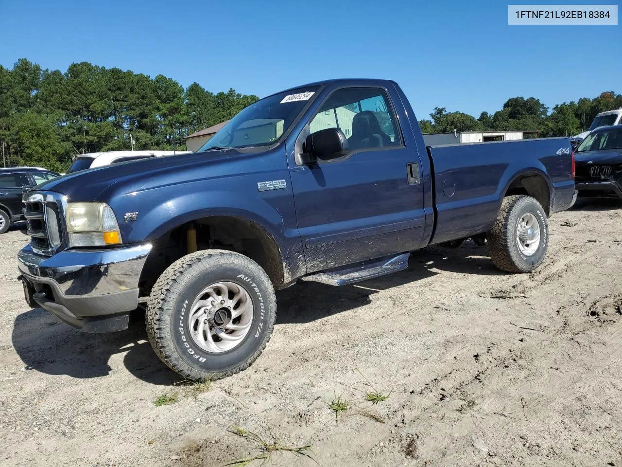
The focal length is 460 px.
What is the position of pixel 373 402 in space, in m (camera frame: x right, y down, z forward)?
(0.37, 1.00, 2.70)

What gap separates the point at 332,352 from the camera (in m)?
3.46

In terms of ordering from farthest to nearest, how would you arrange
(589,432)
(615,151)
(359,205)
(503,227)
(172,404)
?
(615,151) > (503,227) > (359,205) > (172,404) > (589,432)

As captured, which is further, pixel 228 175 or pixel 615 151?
pixel 615 151

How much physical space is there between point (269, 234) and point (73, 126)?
65.2m

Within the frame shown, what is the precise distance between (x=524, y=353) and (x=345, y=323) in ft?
4.84

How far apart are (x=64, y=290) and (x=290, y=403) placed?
5.02 feet

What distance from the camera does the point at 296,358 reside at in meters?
3.43

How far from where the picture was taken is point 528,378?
2.89m

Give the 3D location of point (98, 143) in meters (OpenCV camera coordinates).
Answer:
(-27.41, -11.65, 59.09)

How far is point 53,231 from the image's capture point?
9.89 feet

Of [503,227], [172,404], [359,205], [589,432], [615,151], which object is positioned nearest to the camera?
[589,432]

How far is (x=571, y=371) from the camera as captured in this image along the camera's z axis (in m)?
2.95

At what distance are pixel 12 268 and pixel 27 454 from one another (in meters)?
6.24

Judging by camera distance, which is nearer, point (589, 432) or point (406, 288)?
point (589, 432)

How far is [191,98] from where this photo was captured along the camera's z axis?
72812 mm

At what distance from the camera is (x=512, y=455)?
7.09 feet

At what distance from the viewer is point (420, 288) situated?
501 centimetres

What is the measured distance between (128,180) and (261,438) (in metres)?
1.74

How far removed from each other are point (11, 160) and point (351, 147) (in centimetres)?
6330

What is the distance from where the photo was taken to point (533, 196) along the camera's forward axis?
5.66 metres

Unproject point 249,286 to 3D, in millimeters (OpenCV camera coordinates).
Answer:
(-432, 368, 3191)
